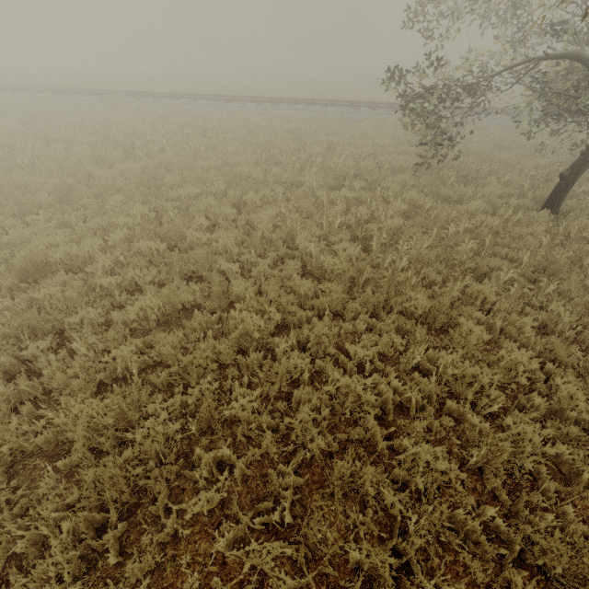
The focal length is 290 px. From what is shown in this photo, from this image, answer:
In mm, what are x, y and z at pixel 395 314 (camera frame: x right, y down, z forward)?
(1831, 360, 5352)

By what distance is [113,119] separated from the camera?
50.7ft

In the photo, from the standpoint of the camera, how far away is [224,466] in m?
3.63

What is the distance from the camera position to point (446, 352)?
15.7 ft

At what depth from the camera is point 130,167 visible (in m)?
10.2

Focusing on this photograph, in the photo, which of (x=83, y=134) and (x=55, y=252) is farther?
(x=83, y=134)

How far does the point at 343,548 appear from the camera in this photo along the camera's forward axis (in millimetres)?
3080

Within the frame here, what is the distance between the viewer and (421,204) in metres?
8.66

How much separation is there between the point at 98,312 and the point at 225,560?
4.04 m

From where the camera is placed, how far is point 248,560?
9.27ft

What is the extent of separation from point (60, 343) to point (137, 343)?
1510 millimetres

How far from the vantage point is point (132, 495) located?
3.28 meters

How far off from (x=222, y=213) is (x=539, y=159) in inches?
500

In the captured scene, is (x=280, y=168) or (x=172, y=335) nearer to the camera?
(x=172, y=335)

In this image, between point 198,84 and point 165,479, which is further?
point 198,84

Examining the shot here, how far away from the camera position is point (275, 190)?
30.9 ft

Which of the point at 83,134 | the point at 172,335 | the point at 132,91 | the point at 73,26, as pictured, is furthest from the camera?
the point at 73,26

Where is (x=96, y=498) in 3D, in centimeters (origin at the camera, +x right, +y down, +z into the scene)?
(-208, 214, 309)

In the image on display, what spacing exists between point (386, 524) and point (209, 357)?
3.06 m

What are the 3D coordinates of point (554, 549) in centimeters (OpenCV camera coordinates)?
(246, 242, 279)

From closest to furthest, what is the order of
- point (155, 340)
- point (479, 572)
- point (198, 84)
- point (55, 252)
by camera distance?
point (479, 572)
point (155, 340)
point (55, 252)
point (198, 84)

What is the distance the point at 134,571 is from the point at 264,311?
373cm
